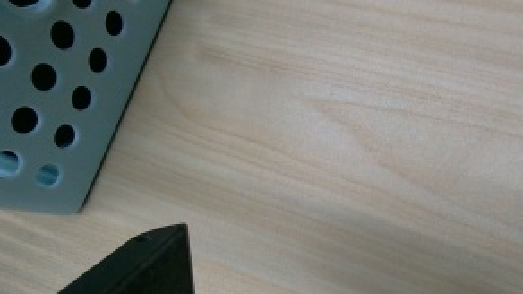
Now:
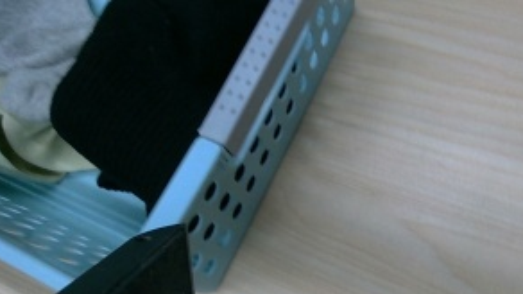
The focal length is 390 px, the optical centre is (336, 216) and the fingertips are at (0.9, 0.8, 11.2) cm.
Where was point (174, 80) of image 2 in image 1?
out of view
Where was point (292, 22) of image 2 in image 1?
out of view
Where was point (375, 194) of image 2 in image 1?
[276, 70]
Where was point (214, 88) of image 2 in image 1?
out of view
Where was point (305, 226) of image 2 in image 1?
[189, 120]
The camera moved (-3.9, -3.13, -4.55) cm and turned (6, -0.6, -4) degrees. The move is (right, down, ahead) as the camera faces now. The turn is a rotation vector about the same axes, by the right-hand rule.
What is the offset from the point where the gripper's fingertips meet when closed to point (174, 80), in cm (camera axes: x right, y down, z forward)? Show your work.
Match in image 1: out of view, so can't triangulate
Depth by eye ≈ 18.8 cm
Right of the camera = (x − centre x) × depth / focal length = (174 − 336) × 18.8 / 390 = -7.8 cm
Down from the camera = (y − centre y) × depth / focal length = (80 − 216) × 18.8 / 390 = -6.6 cm
From the fingertips = (right, down, depth) − fingertips = (-7.8, -6.6, 18.8) − (0.9, 0.8, 11.2) = (-8.7, -7.4, 7.6) cm
Between the fingers? no
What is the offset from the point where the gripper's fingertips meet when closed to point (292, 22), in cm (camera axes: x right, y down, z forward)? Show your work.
Match in image 1: out of view, so can't triangulate
Depth by eye ≈ 14.2 cm
Right of the camera = (x − centre x) × depth / focal length = (292 − 336) × 14.2 / 390 = -1.6 cm
Down from the camera = (y − centre y) × depth / focal length = (22 − 216) × 14.2 / 390 = -7.1 cm
From the fingertips = (right, down, depth) − fingertips = (-1.6, -7.1, 14.2) − (0.9, 0.8, 11.2) = (-2.5, -7.9, 3.0) cm
Between the fingers? no
